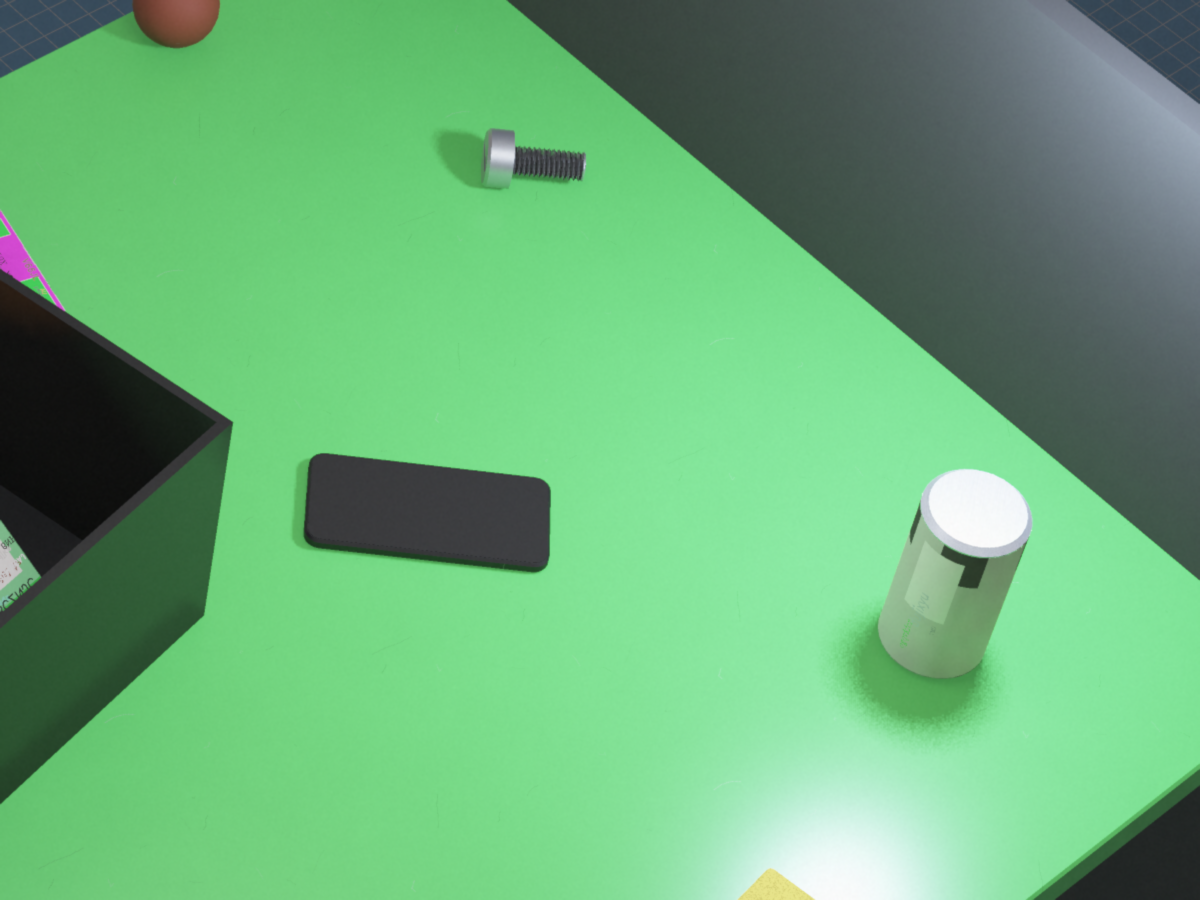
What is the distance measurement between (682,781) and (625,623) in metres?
0.117

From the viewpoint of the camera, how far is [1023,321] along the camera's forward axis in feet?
8.189

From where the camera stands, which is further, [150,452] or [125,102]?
[125,102]

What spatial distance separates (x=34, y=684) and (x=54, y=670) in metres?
0.018

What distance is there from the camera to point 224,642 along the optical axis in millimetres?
2330

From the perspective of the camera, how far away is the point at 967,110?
2444 mm

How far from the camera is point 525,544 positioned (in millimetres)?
2405

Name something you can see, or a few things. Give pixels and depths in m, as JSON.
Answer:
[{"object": "phone", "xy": [427, 512], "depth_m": 2.409}]

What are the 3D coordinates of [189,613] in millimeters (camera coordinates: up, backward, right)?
(-94, -2318, -235)

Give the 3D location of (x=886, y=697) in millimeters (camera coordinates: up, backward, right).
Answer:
(-146, -2385, 169)

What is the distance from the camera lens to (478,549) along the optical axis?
2397mm

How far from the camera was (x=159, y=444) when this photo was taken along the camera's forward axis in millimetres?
2256

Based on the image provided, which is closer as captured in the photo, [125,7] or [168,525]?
[168,525]

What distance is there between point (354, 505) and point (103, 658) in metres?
0.222

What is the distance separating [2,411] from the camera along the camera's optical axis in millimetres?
2329

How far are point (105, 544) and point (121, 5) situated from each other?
1.545m

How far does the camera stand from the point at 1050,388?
2.506 meters

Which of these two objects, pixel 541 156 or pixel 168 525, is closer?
pixel 168 525
